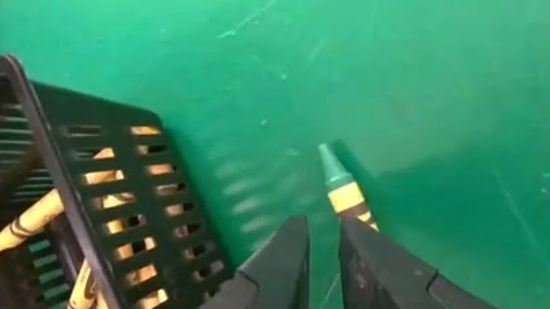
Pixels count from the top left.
- How much should the hand move in the plane at right angles to the fingers to point right at the yellow crayon seen at 343,192 (cm)? Tell me briefly.
- You'd go 0.5cm right and 0.6cm up.
